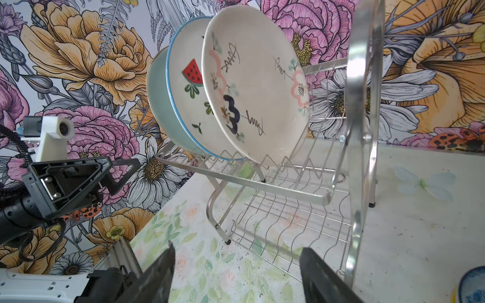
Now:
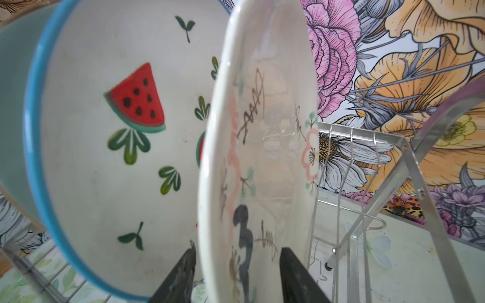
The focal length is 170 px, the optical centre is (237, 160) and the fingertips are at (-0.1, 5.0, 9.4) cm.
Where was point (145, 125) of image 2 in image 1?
[196, 83]
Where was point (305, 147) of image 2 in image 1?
[293, 84]
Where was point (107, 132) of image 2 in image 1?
[184, 85]
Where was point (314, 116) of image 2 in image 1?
[295, 62]
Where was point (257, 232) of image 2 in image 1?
[242, 113]
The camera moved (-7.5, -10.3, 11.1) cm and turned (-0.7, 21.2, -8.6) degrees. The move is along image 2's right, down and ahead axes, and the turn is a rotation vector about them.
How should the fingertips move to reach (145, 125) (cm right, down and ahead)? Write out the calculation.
Same point in image 1: (196, 83)
Lens distortion: small, but non-square pixels can throw off triangulation
Depth by eye ≈ 9.9 cm
Right of the camera = (x - centre x) * depth / focal length = (145 - 237) * 9.9 / 170 = -5.4 cm
Down from the camera = (y - centre y) * depth / focal length = (125 - 160) * 9.9 / 170 = -2.0 cm
Offset = (right, down, depth) - fingertips = (-5.4, -2.0, 9.9) - (-0.1, 5.0, 9.4) = (-5.3, -7.0, 0.5) cm
If I closed now, would that point be between the fingertips? no
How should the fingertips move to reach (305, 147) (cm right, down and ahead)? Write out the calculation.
Same point in image 1: (293, 84)
Lens distortion: small
Without the rotation = (293, 84) rotated by (0.7, -21.2, 8.6) degrees = (239, 90)
Disparity in x = 239 - 305 = -66 px
Pixels from centre = 239 - 237 = 2 px
Depth = (focal length * move right - pixels from centre * move ahead) / disparity = (170 * (-7.5) - 2 * 11.1) / (-66) = (-1275 - 22.2) / (-66) = -1297.2 / (-66) = 19.7 cm
Right of the camera = (x - centre x) * depth / focal length = (305 - 237) * 19.7 / 170 = 7.9 cm
Down from the camera = (y - centre y) * depth / focal length = (147 - 160) * 19.7 / 170 = -1.5 cm
Offset = (right, down, depth) - fingertips = (7.9, -1.5, 19.7) - (-0.1, 5.0, 9.4) = (8.0, -6.5, 10.3) cm
If I closed now, would that point be between the fingertips? no
